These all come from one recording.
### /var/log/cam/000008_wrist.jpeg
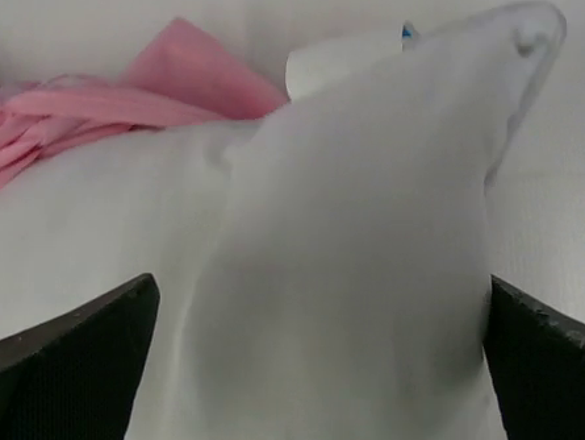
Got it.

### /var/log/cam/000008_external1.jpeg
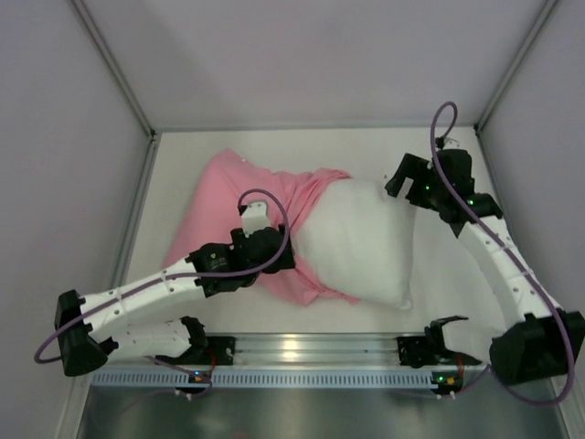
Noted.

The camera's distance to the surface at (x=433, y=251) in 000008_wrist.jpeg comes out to 14 centimetres.
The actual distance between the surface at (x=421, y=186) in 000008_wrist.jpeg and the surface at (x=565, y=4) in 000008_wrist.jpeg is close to 22 centimetres.
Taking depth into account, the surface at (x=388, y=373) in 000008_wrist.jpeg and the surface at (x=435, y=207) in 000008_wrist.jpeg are 5 centimetres apart.
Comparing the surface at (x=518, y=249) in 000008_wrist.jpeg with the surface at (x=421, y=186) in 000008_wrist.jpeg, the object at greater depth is the surface at (x=518, y=249) in 000008_wrist.jpeg.
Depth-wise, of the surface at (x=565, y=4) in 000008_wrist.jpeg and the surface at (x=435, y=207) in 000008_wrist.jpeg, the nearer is the surface at (x=435, y=207) in 000008_wrist.jpeg.
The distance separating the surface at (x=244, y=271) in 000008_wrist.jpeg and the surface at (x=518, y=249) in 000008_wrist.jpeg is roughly 21 centimetres.
